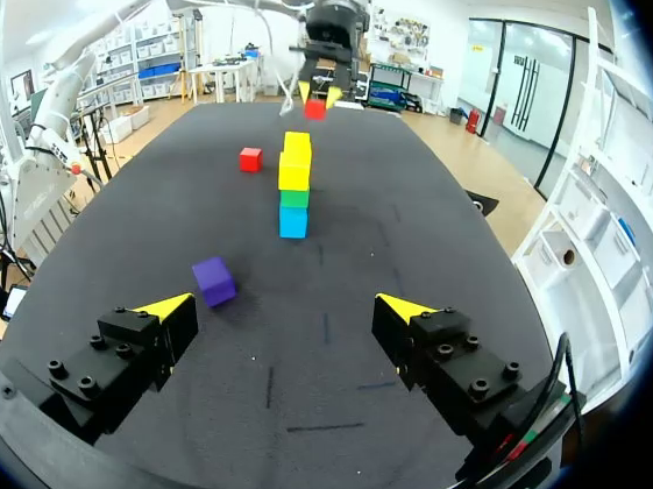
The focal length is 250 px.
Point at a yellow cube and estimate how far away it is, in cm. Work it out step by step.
Pixel: (292, 167)
Endpoints: (293, 189), (295, 153)
Size in pixels = sqrt((295 - 293)^2 + (189 - 153)^2) = 36 px
Actual size ≈ 3.7 cm
Distance = focal length * actual size / size in pixels = 250 * 3.7 / 36 = 25.7 cm
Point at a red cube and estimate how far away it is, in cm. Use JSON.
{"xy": [252, 156], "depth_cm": 38.0}
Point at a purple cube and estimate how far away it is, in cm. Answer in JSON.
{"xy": [214, 281], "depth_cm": 19.5}
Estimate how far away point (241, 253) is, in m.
0.259
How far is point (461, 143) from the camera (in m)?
2.637
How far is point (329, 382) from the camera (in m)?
0.156
